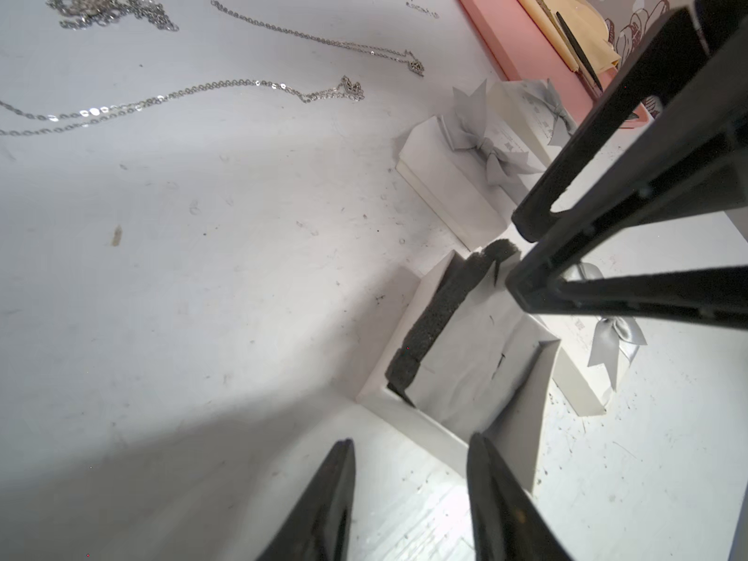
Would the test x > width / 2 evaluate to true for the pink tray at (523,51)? yes
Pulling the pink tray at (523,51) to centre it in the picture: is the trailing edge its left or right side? right
